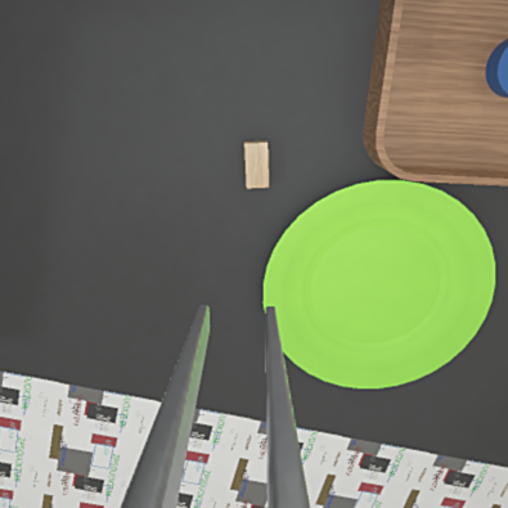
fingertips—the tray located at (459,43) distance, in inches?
I estimate 13.5 inches.

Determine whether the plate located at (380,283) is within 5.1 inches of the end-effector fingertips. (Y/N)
N.

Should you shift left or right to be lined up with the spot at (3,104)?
Easy: left.

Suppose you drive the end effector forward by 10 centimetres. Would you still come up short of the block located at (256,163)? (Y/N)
Y.

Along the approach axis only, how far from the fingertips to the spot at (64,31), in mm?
The spot at (64,31) is 247 millimetres ahead.

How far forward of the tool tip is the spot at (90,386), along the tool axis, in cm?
It's 22.3 centimetres.

